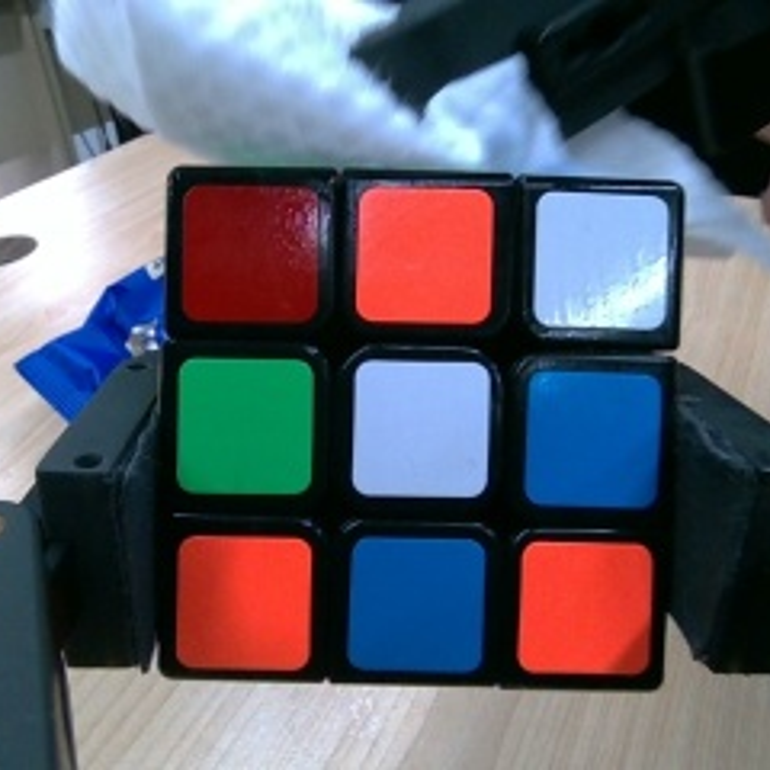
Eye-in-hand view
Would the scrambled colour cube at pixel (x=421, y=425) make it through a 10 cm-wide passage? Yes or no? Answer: yes
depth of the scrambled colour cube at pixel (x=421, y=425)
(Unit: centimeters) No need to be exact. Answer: 8 cm
